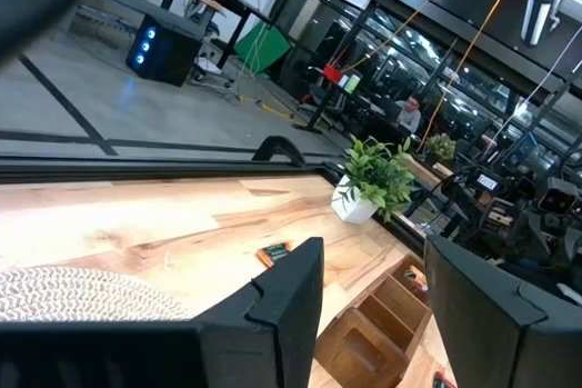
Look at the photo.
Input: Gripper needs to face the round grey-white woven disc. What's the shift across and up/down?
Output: The offset is 208 mm to the left and 86 mm down.
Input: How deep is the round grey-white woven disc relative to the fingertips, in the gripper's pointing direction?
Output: Close to 97 mm.
